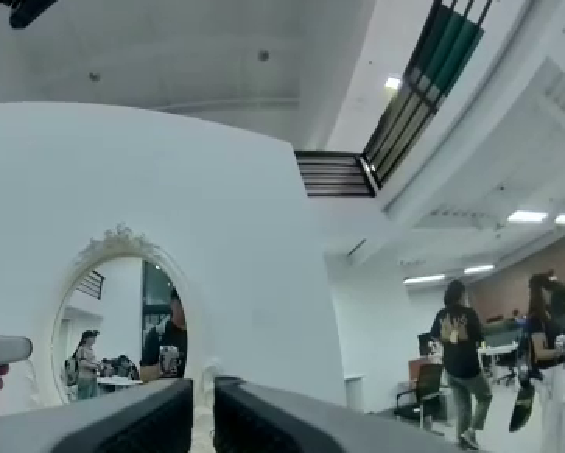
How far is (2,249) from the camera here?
50.2 centimetres

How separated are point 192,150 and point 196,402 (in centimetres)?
92.4

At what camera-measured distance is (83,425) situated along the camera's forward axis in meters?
0.04

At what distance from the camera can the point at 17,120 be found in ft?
2.89

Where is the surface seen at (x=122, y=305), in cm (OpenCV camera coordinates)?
(-49.1, 24.5, 58.5)

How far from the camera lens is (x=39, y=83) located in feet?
8.69

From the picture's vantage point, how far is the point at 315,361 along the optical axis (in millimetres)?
636

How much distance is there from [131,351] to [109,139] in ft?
3.14

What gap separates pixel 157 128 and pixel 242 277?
82.2 cm

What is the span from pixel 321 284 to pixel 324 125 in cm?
471.5

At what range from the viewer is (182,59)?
11.886ft

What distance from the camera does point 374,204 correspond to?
314.3cm

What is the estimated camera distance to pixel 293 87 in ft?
15.32

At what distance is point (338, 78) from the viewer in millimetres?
4018

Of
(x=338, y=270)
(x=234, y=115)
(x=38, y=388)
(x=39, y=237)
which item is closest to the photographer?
(x=38, y=388)

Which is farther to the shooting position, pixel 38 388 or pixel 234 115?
pixel 234 115

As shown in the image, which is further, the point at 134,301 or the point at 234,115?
the point at 234,115

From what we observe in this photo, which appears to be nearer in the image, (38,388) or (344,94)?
(38,388)

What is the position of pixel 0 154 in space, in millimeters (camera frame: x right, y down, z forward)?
(-1550, -519, 720)

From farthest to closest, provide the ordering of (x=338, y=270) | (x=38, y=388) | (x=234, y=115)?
(x=234, y=115), (x=338, y=270), (x=38, y=388)

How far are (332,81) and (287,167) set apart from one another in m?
4.02

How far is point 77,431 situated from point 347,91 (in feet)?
16.03

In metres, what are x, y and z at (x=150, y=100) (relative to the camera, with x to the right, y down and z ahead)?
(-2.474, -2.682, 4.035)
